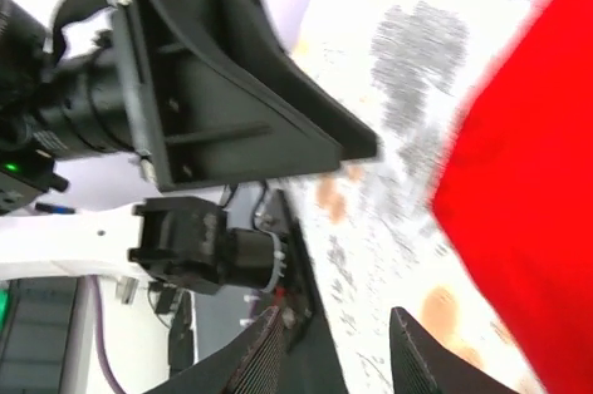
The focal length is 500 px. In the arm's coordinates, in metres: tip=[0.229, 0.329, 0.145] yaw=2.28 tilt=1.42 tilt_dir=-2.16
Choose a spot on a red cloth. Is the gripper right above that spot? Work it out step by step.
Red cloth: pixel (588, 197)
Spot straight below the gripper: (579, 353)
Offset right in the image ≈ 0.019 m
Offset up in the image ≈ 0.062 m
Image right, in the arm's axes = (cos(yaw), sin(yaw)) = (cos(2.28), sin(2.28)) = (-0.651, 0.759)
Image up, in the arm's axes = (-sin(yaw), cos(yaw)) = (-0.759, -0.651)
Move = offset right · image right + offset up · image up = 0.019 · (-0.651, 0.759) + 0.062 · (-0.759, -0.651) = (-0.059, -0.026) m
Goal = tip + move = (0.229, 0.329) + (-0.059, -0.026) = (0.170, 0.303) m
Length of the move = √((-0.059)² + (-0.026)²) = 0.064 m
Lined up (within 0.02 m)? 0.064 ≥ 0.02, so no
